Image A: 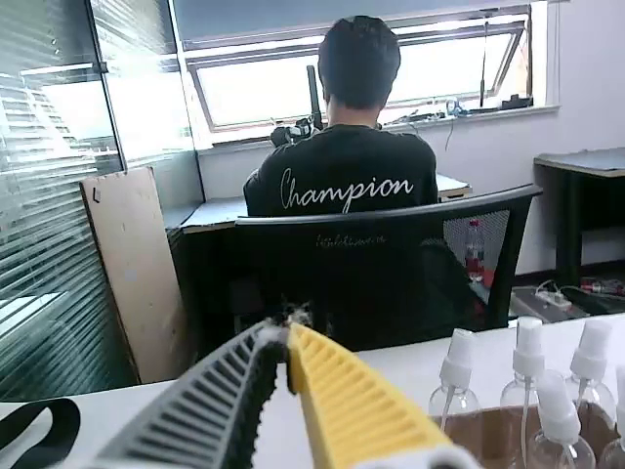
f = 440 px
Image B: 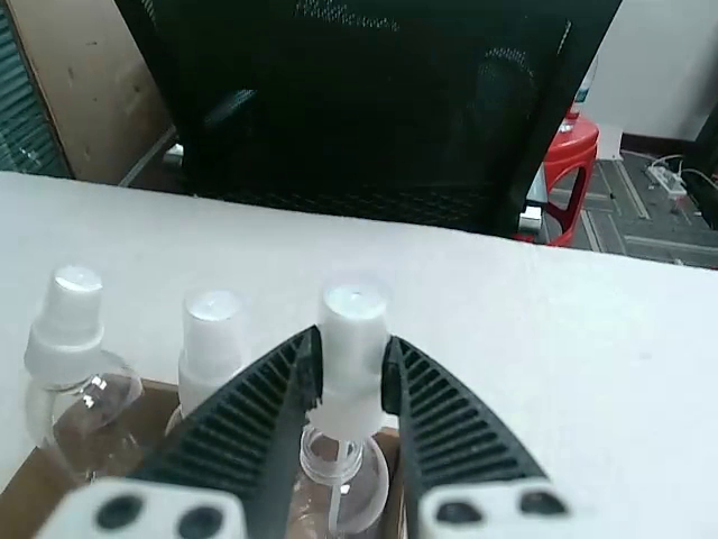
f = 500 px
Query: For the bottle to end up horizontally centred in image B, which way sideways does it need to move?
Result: right
